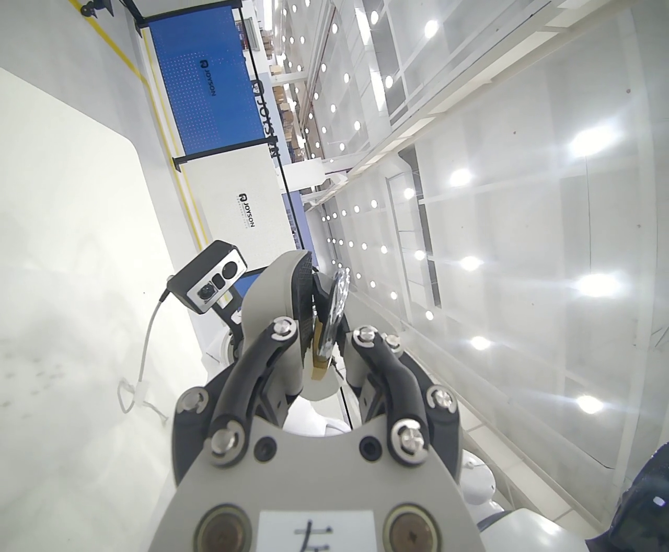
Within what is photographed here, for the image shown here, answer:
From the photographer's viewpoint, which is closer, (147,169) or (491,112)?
(147,169)

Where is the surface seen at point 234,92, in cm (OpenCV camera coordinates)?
(-100.5, -203.6, 267.4)

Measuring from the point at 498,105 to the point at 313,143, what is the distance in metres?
5.84

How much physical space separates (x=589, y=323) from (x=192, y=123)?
7208 mm

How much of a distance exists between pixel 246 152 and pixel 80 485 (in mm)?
3156

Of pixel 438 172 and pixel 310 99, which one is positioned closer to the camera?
pixel 438 172

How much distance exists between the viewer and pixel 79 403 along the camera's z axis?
0.26 meters

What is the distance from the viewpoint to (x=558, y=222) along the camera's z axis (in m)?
4.54

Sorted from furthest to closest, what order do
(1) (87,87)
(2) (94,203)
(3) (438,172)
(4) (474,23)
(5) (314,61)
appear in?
(5) (314,61) → (3) (438,172) → (4) (474,23) → (1) (87,87) → (2) (94,203)

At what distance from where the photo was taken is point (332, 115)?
8.57m

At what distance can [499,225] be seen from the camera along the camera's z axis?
18.384 ft

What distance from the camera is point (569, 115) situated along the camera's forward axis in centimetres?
391.1

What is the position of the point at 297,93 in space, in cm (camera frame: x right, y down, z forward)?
(-95.2, -620.5, 826.4)

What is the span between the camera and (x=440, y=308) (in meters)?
7.66

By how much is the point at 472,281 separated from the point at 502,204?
207.9 cm

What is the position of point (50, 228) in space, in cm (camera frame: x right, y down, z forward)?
(-32.7, -5.7, 27.5)

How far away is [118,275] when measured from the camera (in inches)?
15.27

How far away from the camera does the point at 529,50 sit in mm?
3786

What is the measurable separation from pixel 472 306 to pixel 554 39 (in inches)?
225.34

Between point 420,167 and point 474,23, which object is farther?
point 420,167

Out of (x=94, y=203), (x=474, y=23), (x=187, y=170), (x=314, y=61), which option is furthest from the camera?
(x=314, y=61)

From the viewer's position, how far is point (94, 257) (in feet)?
1.12

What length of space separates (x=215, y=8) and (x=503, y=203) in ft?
19.85
